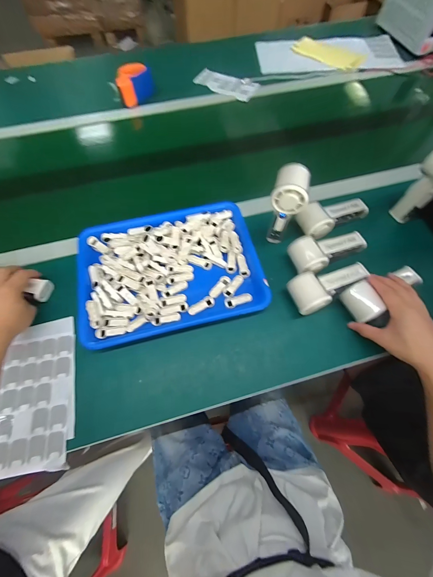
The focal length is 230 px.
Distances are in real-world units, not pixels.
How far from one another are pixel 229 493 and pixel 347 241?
0.536m

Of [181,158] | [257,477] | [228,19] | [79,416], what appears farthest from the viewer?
[228,19]

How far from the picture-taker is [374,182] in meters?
0.524

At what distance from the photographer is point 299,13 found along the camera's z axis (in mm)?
1788

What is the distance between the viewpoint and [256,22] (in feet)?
5.773

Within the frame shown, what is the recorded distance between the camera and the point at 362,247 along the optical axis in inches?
18.33

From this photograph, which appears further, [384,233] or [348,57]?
[348,57]

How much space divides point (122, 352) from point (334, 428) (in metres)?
0.923

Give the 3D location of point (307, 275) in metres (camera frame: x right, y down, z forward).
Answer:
(0.159, -0.022, 0.408)

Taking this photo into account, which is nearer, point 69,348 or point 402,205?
point 69,348

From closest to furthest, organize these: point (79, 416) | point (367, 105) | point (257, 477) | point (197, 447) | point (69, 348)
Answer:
1. point (79, 416)
2. point (69, 348)
3. point (257, 477)
4. point (197, 447)
5. point (367, 105)

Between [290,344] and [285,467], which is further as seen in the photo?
[285,467]

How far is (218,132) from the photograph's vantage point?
69.2cm

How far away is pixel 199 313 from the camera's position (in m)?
0.430

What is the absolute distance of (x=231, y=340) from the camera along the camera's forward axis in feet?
1.373

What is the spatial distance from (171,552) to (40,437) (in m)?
0.320

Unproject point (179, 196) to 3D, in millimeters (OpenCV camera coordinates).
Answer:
(-115, -290, 737)

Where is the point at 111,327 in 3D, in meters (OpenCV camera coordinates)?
(-0.188, 0.069, 0.417)

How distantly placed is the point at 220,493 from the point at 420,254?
64.5 cm

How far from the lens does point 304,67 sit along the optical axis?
79.4cm

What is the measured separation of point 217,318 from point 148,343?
0.131 m

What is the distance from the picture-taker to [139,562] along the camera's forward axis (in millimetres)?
922

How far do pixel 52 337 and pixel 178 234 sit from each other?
0.980 feet
